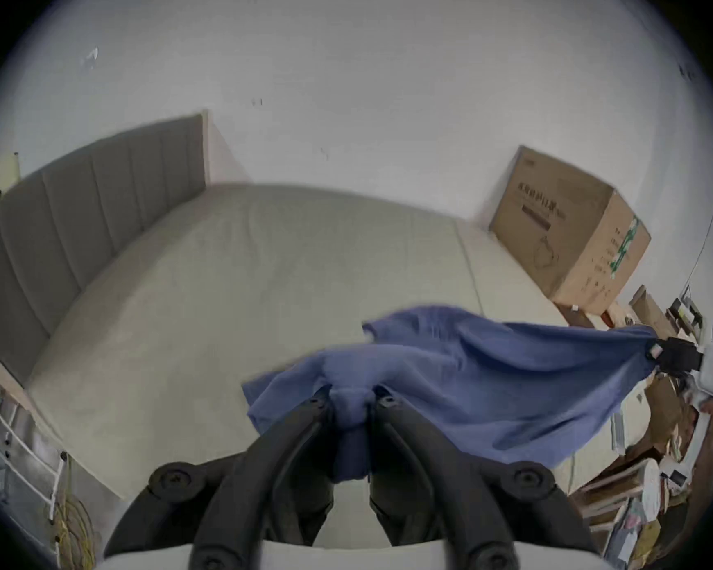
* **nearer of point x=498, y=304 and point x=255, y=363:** Point x=255, y=363
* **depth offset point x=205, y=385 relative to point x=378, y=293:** -23.8 cm
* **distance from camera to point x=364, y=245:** 67.6 cm
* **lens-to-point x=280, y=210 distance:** 78.0 cm
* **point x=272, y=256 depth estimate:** 55.7 cm
